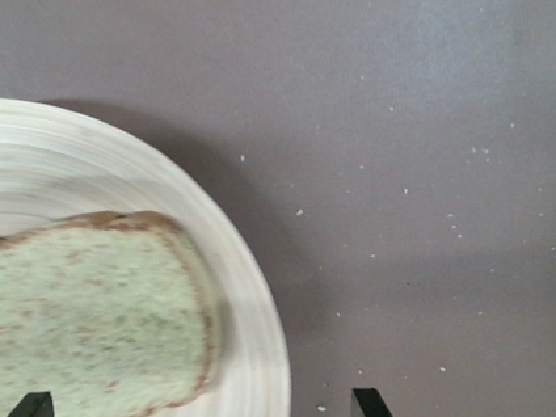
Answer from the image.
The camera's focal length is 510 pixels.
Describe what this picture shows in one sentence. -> A slice of bread rests on a pale plate on a grey surface scattered with small white crumbs, with dark gripper tips at the bottom edge.
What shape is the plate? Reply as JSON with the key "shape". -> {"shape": "round"}
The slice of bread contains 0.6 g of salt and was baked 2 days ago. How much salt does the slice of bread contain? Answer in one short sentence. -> The slice of bread contains 0.6 g of salt.
Tell me how far it is between the surface at column 72, row 207 and the bread at column 76, row 317. (Unit: millimeters) -> 57 mm
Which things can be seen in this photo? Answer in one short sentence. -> A slice of bread, a plate, a grey surface with crumbs, and two dark gripper tips are in view.
